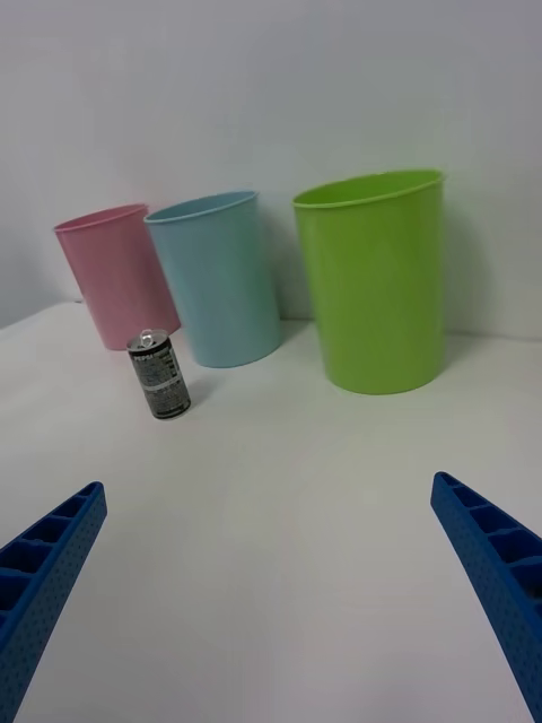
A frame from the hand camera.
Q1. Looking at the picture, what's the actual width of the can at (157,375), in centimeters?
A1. ~5.0 cm.

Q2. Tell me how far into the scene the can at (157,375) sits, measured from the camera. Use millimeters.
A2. ~535 mm.

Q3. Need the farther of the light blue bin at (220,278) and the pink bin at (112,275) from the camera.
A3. The pink bin.

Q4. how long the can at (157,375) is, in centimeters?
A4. ~11.5 cm.

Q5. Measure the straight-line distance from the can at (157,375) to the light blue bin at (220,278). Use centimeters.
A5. ~15.7 cm.

